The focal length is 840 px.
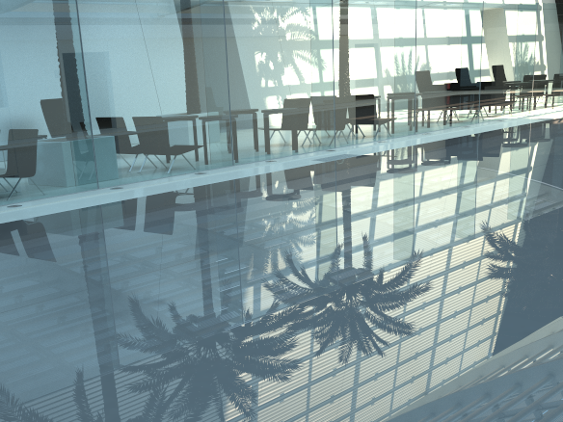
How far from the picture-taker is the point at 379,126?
57.8ft

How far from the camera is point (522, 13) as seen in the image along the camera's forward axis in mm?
21995

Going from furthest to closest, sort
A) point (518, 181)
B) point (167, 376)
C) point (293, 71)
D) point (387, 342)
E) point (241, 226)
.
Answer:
point (293, 71) > point (518, 181) > point (241, 226) > point (387, 342) > point (167, 376)

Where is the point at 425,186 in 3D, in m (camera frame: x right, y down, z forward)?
(1.84, -0.29, 11.12)

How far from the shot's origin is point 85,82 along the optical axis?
12.0 m

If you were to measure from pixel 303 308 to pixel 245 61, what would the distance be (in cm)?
938

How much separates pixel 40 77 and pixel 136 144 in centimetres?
180

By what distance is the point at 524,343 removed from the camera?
15.4ft

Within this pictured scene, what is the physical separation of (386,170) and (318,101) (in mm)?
3354

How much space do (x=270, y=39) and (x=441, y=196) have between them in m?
5.74

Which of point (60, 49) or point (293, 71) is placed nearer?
point (60, 49)

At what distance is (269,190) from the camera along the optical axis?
37.8 ft

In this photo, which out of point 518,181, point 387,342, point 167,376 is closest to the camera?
point 167,376

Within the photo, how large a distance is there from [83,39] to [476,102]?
444 inches

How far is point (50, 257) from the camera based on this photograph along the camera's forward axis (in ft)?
25.4

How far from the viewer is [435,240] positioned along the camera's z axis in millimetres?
7666

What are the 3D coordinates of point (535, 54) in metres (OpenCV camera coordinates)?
(6.41, -3.83, 22.78)

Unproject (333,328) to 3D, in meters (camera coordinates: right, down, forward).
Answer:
(0.32, 0.71, 5.15)

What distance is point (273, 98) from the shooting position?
15.1 meters

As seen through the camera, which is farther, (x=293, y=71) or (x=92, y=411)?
(x=293, y=71)

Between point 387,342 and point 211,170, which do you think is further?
point 211,170

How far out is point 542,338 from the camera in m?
4.76

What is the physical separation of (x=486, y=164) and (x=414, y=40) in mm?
5866
